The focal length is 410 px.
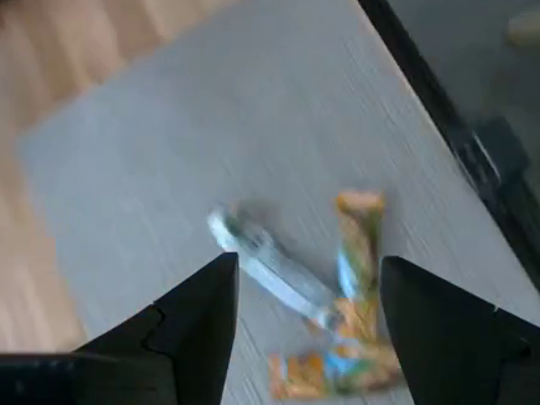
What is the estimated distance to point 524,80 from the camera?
121.1 cm

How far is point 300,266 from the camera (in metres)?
0.360

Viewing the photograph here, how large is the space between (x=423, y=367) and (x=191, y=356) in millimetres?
48

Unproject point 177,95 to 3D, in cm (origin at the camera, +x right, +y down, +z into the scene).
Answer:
(-9.3, -10.8, 41.4)

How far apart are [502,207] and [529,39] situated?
116.6 centimetres

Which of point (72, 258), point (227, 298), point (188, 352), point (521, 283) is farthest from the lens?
point (72, 258)

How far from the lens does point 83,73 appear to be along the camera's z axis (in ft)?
1.443

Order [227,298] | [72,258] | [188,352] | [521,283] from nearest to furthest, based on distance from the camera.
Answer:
[188,352], [227,298], [521,283], [72,258]

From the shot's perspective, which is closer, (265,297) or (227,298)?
(227,298)

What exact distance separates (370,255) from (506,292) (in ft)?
0.384

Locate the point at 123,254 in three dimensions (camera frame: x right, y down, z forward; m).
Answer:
(-0.142, 0.050, 0.400)

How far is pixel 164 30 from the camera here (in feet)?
1.404

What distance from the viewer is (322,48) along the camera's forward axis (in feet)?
1.291

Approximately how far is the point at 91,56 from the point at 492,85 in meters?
1.194

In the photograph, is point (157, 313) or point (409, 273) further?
point (409, 273)

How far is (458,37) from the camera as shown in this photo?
4.181 feet

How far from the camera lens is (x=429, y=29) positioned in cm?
129.8

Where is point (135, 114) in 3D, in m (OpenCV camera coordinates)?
(-0.137, -0.090, 0.420)

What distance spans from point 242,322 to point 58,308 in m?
0.187

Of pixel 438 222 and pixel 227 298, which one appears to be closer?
pixel 227 298

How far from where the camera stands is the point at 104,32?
0.443 m

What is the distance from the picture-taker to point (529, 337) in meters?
0.063

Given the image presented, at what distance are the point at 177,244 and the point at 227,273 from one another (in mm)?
311
